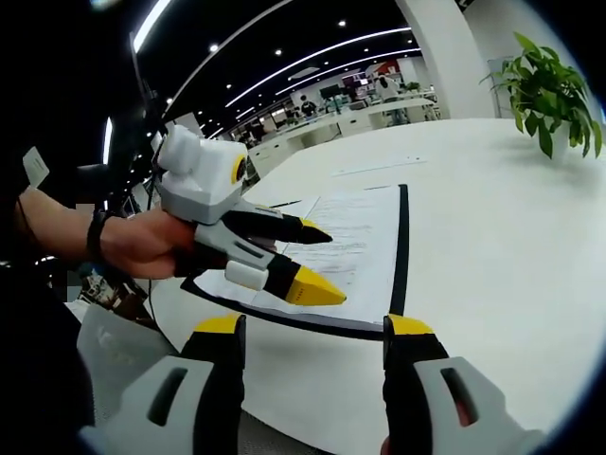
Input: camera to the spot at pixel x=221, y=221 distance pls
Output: 161 mm
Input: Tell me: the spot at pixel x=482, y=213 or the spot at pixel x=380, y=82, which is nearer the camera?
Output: the spot at pixel x=482, y=213
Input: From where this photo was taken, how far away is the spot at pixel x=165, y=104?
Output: 2674 mm
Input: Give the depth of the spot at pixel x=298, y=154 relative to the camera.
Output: 1125 mm
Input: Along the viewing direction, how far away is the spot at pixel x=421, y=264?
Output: 219 mm
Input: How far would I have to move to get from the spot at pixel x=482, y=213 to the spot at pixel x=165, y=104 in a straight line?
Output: 4852 mm
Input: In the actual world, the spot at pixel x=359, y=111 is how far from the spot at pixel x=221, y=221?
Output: 2957 mm
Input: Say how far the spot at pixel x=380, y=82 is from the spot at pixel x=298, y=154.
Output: 3797 mm
